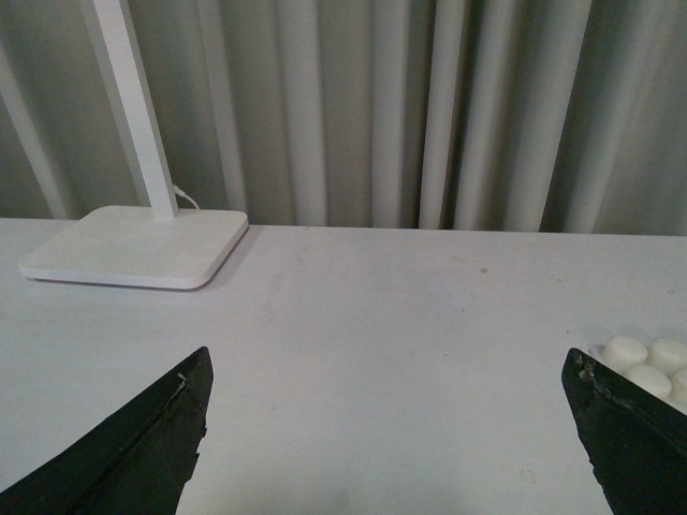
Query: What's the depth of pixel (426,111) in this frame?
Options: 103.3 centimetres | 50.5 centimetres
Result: 50.5 centimetres
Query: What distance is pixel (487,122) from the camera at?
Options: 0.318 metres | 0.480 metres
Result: 0.480 metres
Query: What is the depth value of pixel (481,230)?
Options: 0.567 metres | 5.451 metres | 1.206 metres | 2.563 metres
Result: 0.567 metres
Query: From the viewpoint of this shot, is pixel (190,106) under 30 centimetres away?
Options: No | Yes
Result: No
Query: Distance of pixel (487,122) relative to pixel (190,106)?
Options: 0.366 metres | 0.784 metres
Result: 0.366 metres
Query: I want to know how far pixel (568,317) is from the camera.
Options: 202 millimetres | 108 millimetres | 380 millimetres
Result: 380 millimetres
